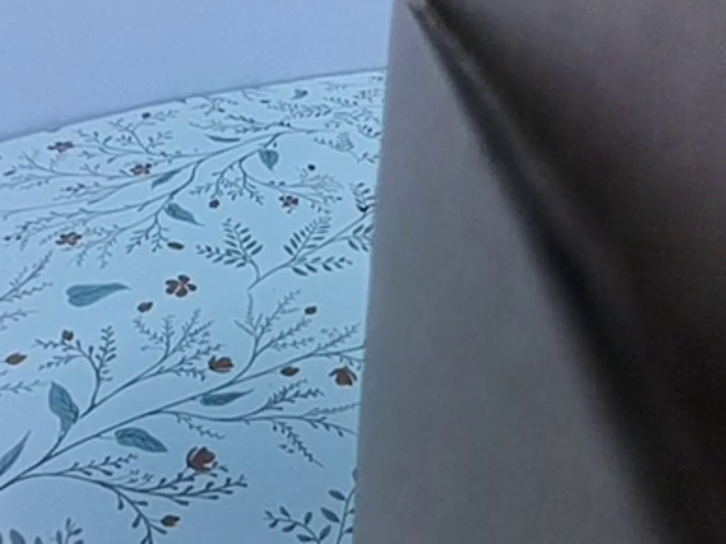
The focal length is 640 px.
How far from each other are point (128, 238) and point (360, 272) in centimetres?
13.3

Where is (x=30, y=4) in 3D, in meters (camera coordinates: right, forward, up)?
(-0.237, 0.392, 0.197)

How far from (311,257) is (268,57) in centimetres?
27.9

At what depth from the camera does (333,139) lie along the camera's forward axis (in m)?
0.49

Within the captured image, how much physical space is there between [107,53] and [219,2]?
103 millimetres

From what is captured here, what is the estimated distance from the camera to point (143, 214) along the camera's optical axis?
1.213 feet

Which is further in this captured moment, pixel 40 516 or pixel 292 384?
pixel 292 384

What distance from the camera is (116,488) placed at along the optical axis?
0.720 ft

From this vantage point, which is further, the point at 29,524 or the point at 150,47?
the point at 150,47

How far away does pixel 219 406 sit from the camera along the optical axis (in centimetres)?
26.0

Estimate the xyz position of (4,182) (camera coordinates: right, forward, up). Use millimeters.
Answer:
(-239, 379, 64)

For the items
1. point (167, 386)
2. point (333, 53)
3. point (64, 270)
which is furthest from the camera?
point (333, 53)

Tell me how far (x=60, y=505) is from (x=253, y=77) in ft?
1.43

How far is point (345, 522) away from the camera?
224mm

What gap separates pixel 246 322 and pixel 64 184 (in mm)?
182

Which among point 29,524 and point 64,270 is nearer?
point 29,524

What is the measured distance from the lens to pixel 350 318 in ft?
1.05

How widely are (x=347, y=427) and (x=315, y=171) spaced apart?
226 mm

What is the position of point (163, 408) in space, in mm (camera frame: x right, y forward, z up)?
(-84, 255, -57)

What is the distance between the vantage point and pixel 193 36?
1.624 feet

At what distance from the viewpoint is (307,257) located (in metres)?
0.36

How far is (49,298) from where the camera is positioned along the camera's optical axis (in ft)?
0.98

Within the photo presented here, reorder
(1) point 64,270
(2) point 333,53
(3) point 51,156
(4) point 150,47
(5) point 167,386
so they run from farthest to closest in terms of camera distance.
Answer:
(2) point 333,53 → (4) point 150,47 → (3) point 51,156 → (1) point 64,270 → (5) point 167,386
